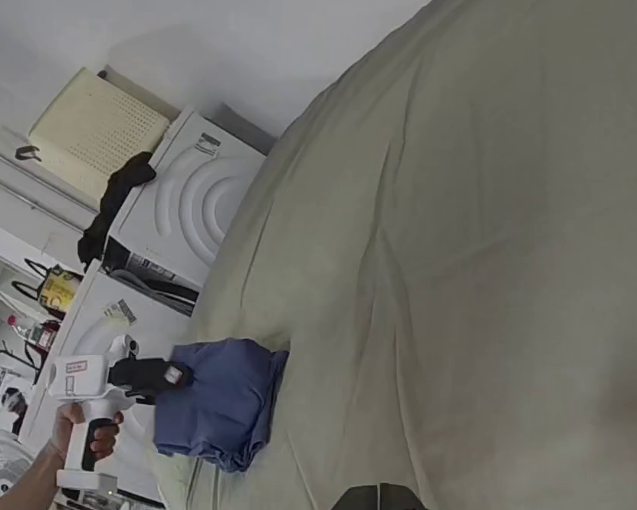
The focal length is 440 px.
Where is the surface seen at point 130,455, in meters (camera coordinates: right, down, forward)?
(-0.551, 0.546, 1.084)

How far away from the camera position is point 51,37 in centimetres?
151.2

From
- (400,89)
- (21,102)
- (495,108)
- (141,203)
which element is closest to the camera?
(495,108)

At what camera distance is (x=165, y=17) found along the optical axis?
1.303m

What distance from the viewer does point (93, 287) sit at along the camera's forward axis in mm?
1175

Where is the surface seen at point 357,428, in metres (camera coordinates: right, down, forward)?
(0.029, 0.136, 0.323)

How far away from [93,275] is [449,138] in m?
1.112

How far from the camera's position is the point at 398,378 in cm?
31.0

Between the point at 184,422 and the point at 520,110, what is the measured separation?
0.511m

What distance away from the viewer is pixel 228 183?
1.482 metres

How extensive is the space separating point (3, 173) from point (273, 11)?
169.1cm

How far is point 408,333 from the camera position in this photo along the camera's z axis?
0.329 meters

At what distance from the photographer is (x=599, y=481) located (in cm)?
14.8

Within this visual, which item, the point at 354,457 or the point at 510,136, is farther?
the point at 510,136

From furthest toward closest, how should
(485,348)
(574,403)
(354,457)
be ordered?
(354,457) → (485,348) → (574,403)

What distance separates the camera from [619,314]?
18.2 cm

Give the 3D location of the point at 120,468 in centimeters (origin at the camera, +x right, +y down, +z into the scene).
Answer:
(-58.1, 58.0, 106.4)

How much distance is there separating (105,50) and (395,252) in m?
1.668

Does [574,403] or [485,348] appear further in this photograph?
[485,348]

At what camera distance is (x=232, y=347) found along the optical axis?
1.737 ft

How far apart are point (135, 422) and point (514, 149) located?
1.173 meters

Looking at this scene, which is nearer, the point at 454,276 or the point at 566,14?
the point at 454,276

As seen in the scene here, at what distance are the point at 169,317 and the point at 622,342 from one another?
1245 millimetres
